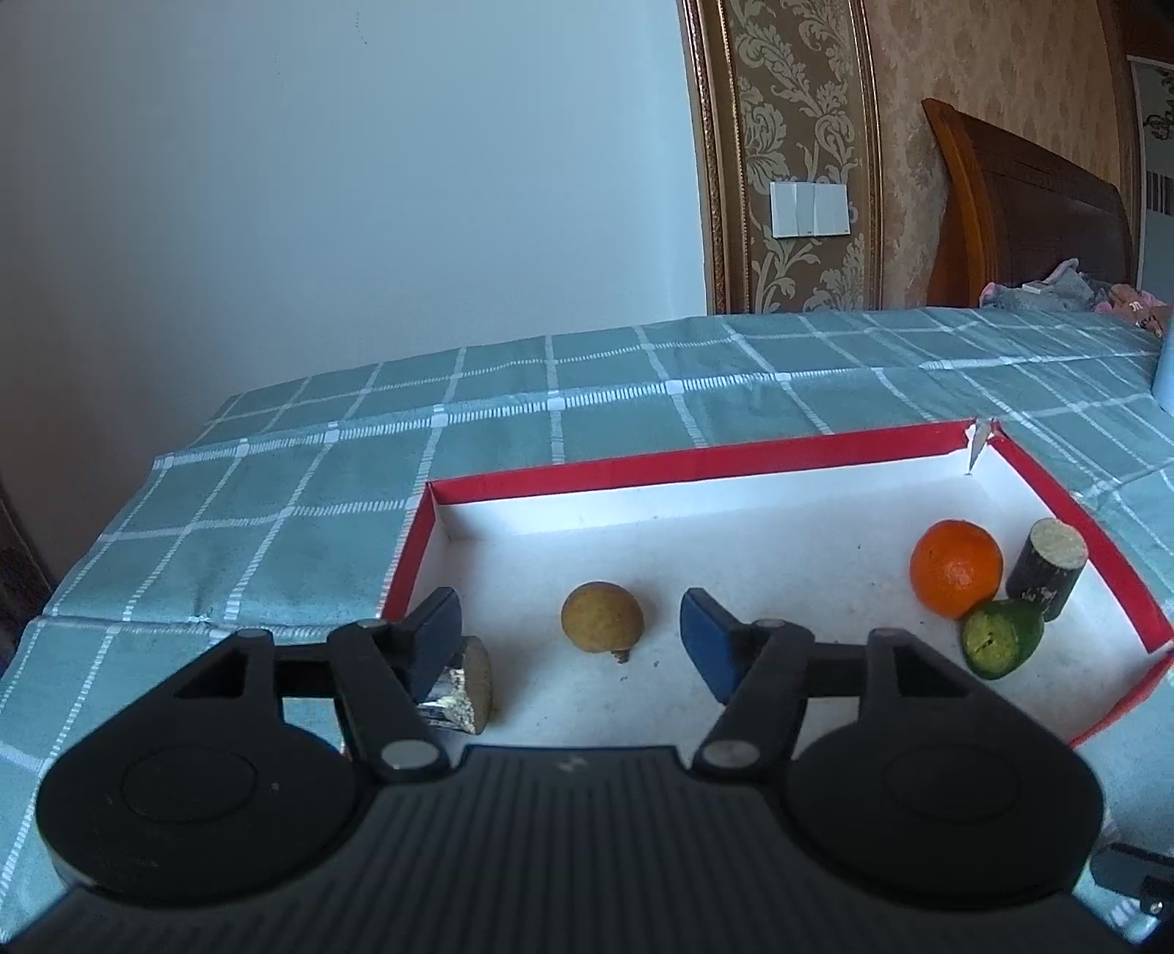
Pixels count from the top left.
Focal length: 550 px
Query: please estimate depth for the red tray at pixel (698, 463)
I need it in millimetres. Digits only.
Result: 265
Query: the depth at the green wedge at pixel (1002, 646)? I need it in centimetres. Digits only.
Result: 15.0
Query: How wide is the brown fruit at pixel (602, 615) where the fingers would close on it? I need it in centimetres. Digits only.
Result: 3.2
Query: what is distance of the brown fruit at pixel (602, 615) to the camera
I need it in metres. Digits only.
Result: 0.192
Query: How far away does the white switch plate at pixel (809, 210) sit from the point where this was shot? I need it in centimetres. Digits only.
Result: 74.9
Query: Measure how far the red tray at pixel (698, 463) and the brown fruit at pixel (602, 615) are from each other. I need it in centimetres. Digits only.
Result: 10.4
